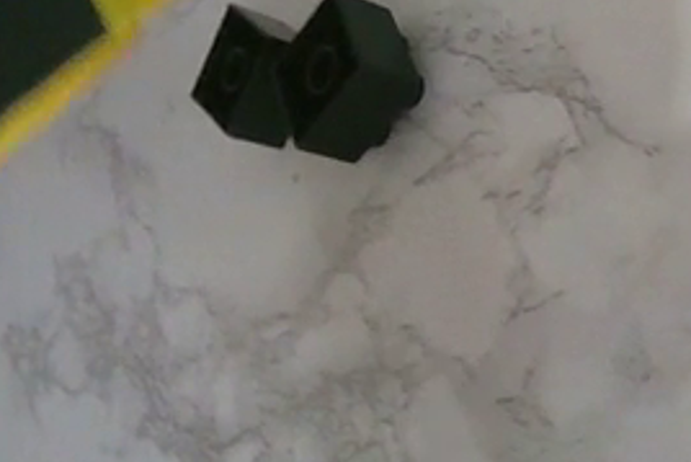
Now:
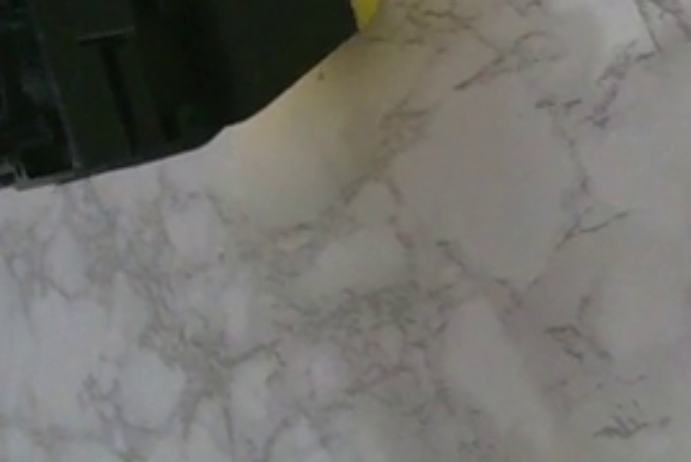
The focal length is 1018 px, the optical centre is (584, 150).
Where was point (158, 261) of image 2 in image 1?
[153, 355]
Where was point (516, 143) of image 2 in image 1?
[466, 232]
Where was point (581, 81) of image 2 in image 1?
[519, 174]
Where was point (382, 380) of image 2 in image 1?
[356, 456]
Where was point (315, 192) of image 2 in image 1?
[293, 283]
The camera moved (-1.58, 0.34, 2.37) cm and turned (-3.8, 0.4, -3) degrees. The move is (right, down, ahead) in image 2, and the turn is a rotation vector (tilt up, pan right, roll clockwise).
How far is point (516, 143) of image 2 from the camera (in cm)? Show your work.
Match in image 1: (466, 232)
Lens distortion: small
With the camera's turn undone = (466, 232) rotated by (3.8, -0.4, 3) degrees = (457, 158)
Disparity in x = 457 - 516 = -59 px
Pixels from centre = 457 - 584 = -127 px
Depth = (focal length × move right - pixels from centre × move ahead) / disparity = (1018 × (-1.58) - (-127) × 2.37) / (-59) = (-1608.44 - (-300.99)) / (-59) = -1307.45 / (-59) = 22.2 cm
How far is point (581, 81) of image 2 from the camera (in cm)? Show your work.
Match in image 1: (519, 174)
Lens distortion: small
With the camera's turn undone = (519, 174) rotated by (3.8, -0.4, 3) degrees = (512, 103)
Disparity in x = 512 - 581 = -69 px
Pixels from centre = 512 - 584 = -72 px
Depth = (focal length × move right - pixels from centre × move ahead) / disparity = (1018 × (-1.58) - (-72) × 2.37) / (-69) = (-1608.44 - (-170.64)) / (-69) = -1437.8 / (-69) = 20.8 cm
